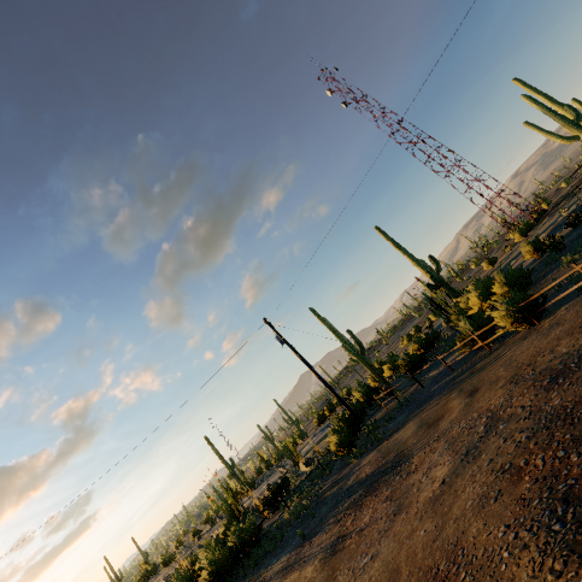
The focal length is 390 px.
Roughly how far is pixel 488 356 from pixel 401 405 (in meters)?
5.77

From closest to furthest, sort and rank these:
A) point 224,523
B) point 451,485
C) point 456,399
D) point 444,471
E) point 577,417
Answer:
point 577,417 < point 451,485 < point 444,471 < point 456,399 < point 224,523

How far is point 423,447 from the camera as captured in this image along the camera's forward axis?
11845 millimetres

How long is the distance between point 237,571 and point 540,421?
16249 mm

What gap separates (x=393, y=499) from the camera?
32.9 ft

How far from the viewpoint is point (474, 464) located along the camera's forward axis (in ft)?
25.9

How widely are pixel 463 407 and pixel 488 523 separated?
6819 mm

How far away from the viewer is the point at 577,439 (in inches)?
234

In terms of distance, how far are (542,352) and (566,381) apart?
10.7 ft

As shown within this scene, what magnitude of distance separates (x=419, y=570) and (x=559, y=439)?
2.97 m

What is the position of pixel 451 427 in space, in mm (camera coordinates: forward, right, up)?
(11336, 4508, -3856)

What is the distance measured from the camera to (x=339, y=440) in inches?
802

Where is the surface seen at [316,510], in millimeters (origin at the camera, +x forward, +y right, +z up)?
(15971, 979, -8890)

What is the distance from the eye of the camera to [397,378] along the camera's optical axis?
104 ft

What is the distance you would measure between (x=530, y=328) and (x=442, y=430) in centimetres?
541

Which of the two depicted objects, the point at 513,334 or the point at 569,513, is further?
the point at 513,334

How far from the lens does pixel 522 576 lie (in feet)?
14.8

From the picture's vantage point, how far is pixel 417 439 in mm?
13408

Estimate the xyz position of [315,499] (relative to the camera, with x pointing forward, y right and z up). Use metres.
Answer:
(17.92, 1.05, -9.49)

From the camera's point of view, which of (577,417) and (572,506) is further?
(577,417)

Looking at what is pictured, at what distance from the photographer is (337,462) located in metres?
21.5

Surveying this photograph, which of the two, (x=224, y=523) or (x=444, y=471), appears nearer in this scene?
(x=444, y=471)

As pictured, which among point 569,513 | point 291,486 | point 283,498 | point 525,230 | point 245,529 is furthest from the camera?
point 525,230
